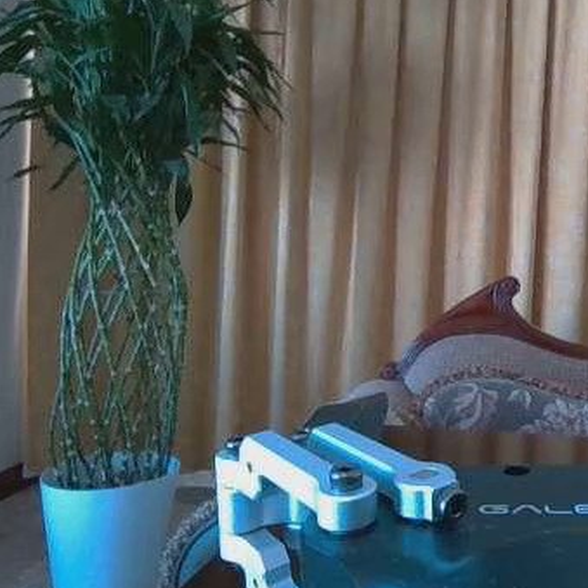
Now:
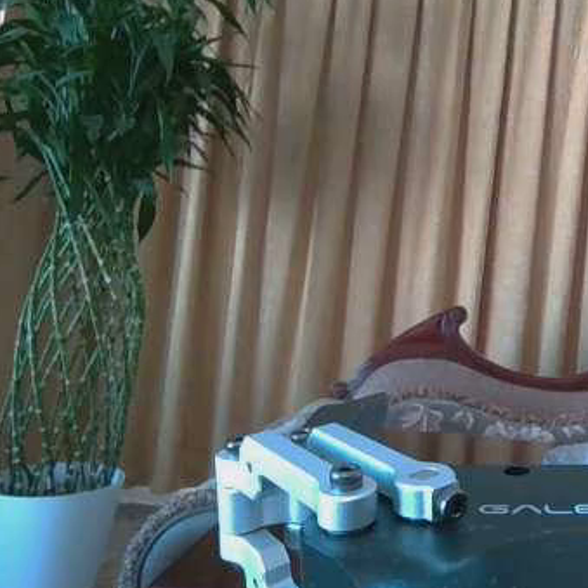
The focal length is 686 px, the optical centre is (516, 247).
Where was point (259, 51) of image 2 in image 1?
[289, 19]
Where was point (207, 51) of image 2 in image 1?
[230, 20]
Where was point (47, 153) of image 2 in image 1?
[76, 138]
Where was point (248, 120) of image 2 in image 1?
[280, 92]
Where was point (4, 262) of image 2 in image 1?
[55, 253]
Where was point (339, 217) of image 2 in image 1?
[382, 189]
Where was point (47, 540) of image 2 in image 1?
[106, 532]
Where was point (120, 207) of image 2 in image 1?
[154, 190]
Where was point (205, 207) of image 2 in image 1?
[246, 186]
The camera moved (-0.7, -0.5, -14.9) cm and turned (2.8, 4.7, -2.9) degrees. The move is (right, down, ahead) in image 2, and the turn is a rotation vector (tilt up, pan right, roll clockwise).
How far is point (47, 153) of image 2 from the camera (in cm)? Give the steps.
Same point in image 1: (76, 138)
Lens distortion: small
Corrected for the turn = (76, 138) rotated by (-2.8, -4.7, 2.9) degrees = (2, 142)
Parallax in x = 2 − 47 = -45 px
Pixels from centre = 2 − 516 = -514 px
Depth = (focal length × move right − pixels from centre × move ahead) / parallax = (686 × (-0.7) − (-514) × (-14.9)) / (-45) = (-480.2 − 7658.6) / (-45) = -8138.8 / (-45) = 180.9 cm
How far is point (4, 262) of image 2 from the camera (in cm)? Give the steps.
Same point in image 1: (55, 253)
Lens distortion: too large to triangulate
Depth by eye ≈ 246.5 cm
